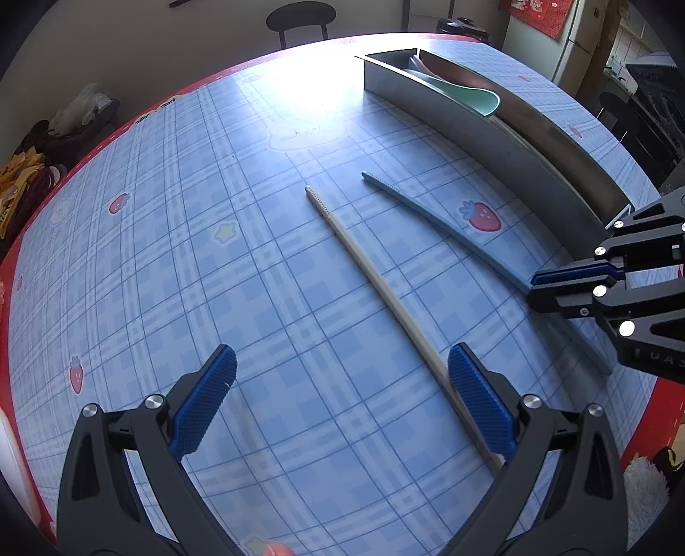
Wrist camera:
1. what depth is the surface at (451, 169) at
0.174 meters
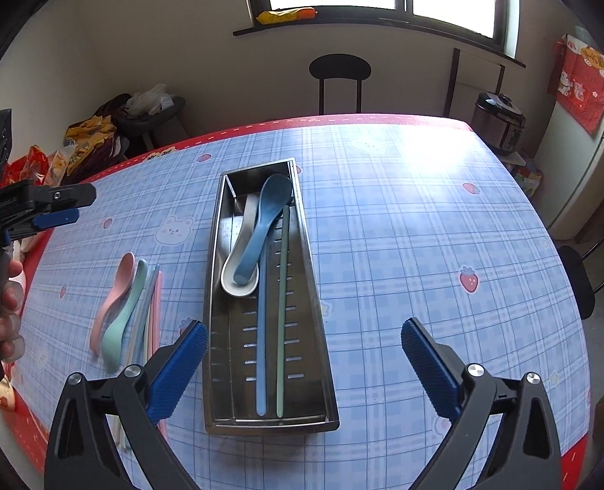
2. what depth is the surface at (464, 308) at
0.195 meters
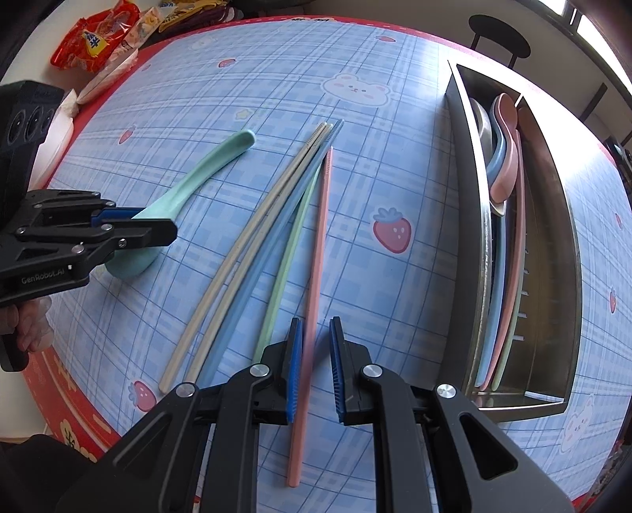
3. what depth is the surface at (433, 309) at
0.129 meters
